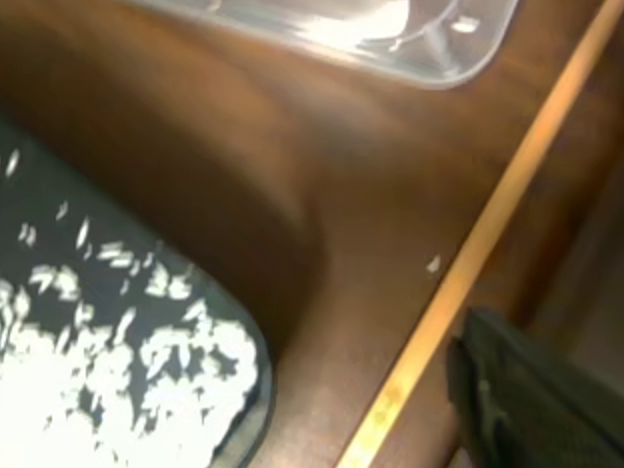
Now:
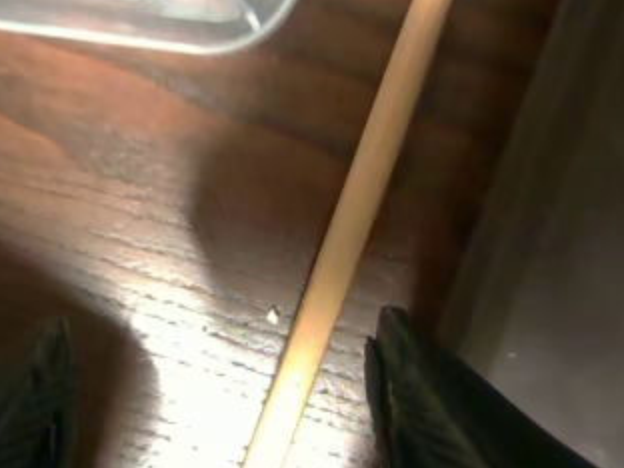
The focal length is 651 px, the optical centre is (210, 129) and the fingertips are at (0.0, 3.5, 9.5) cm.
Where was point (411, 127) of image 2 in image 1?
[546, 157]
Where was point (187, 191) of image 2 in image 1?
[385, 173]
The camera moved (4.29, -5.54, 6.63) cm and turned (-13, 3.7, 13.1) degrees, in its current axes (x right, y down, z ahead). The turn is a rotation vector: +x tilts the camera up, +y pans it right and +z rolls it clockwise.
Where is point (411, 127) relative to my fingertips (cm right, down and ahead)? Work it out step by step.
Match in image 1: (546, 157)
Lens distortion: small
With the camera's turn undone = (546, 157) rotated by (13, -3.7, -13.1) degrees = (484, -62)
Parallax in y = -62 − 127 = -189 px
Pixels from centre = -62 − 129 = -191 px
Depth = (focal length × move down − pixels from centre × move ahead) ÷ parallax = (651 × (-5.54) − (-191) × 6.63) ÷ (-189) = (-3606.54 − (-1266.33)) ÷ (-189) = -2340.21 ÷ (-189) = 12.4 cm
Right of the camera = (x − centre x) × depth ÷ focal length = (411 − 210) × 12.4 ÷ 651 = 3.8 cm
Down from the camera = (y − centre y) × depth ÷ focal length = (127 − 129) × 12.4 ÷ 651 = 0.0 cm
From the fingertips = (right, down, depth) − fingertips = (3.8, 0.0, 12.4) − (0.0, 3.5, 9.5) = (3.8, -3.5, 2.9) cm
If I closed now, would that point be between the fingertips? no
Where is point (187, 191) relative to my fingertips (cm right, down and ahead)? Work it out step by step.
Match in image 1: (385, 173)
Lens distortion: small
With the camera's turn undone = (385, 173) rotated by (13, -3.7, -13.1) degrees = (332, -10)
Parallax in y = -10 − 191 = -201 px
Pixels from centre = -10 − 129 = -139 px
Depth = (focal length × move down − pixels from centre × move ahead) ÷ parallax = (651 × (-5.54) − (-139) × 6.63) ÷ (-201) = (-3606.54 − (-921.57)) ÷ (-201) = -2684.97 ÷ (-201) = 13.4 cm
Right of the camera = (x − centre x) × depth ÷ focal length = (187 − 210) × 13.4 ÷ 651 = -0.5 cm
Down from the camera = (y − centre y) × depth ÷ focal length = (191 − 129) × 13.4 ÷ 651 = 1.3 cm
From the fingertips = (right, down, depth) − fingertips = (-0.5, 1.3, 13.4) − (0.0, 3.5, 9.5) = (-0.5, -2.2, 3.9) cm
If I closed now, would that point be between the fingertips? no
